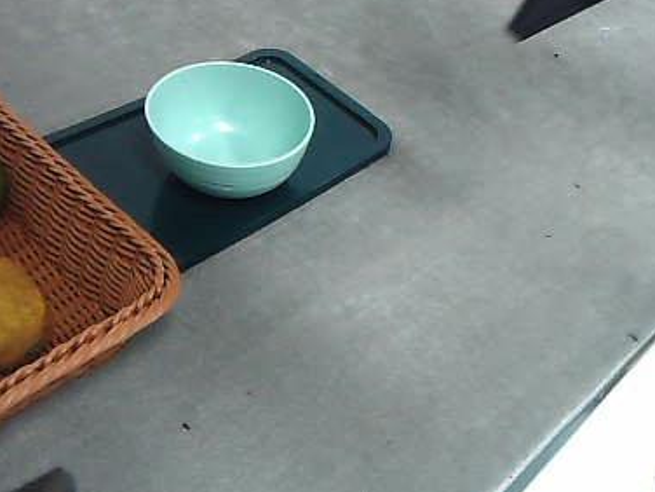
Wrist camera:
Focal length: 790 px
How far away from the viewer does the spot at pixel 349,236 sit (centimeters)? Around 59.4 centimeters
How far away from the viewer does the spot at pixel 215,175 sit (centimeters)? Around 56.5 centimeters
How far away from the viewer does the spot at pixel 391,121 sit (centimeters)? Around 70.0 centimeters
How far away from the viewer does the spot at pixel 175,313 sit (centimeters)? Around 52.3 centimeters
